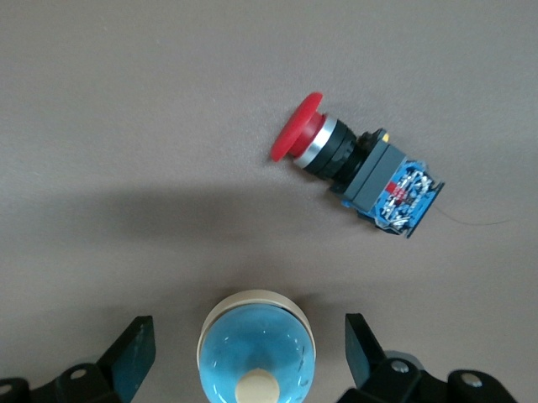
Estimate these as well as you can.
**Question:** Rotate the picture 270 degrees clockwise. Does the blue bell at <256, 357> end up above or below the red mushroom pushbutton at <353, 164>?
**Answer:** below

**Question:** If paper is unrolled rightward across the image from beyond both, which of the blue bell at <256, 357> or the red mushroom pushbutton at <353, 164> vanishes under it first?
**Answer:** the blue bell

